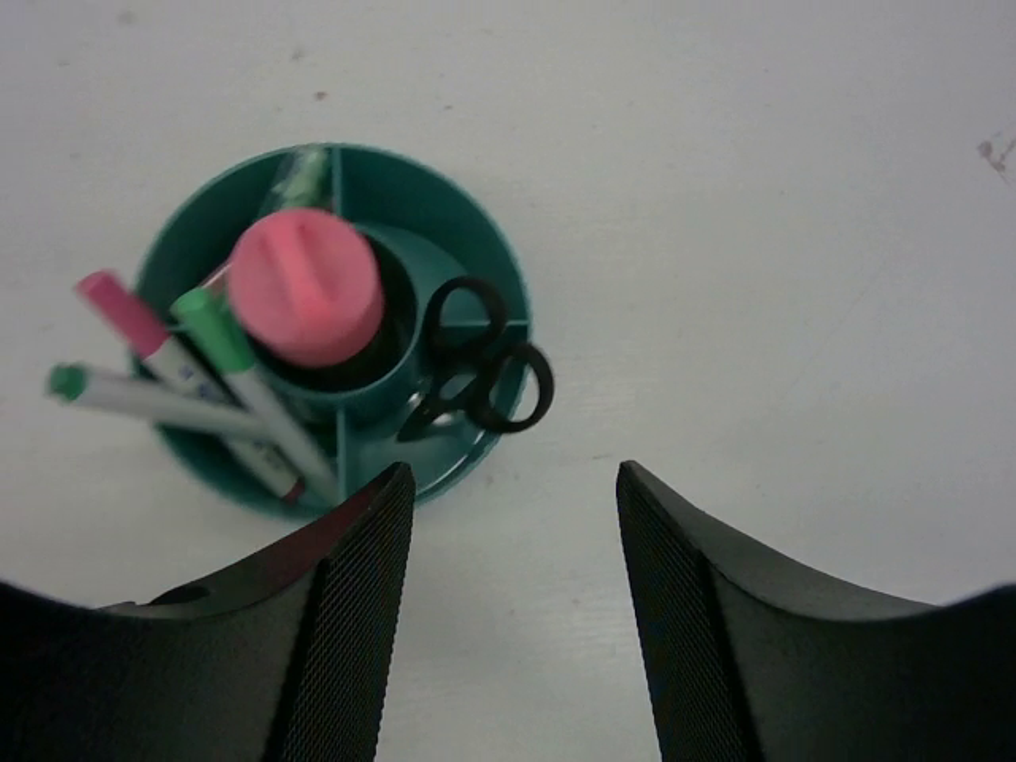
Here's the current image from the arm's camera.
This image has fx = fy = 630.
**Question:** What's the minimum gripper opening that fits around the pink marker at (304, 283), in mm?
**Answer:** roughly 45 millimetres

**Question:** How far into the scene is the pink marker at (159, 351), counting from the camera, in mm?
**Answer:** roughly 214 millimetres

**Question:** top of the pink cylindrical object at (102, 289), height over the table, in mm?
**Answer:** roughly 130 millimetres

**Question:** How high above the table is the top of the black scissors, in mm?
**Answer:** roughly 114 millimetres

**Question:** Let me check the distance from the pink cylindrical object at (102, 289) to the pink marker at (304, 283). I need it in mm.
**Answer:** roughly 72 millimetres

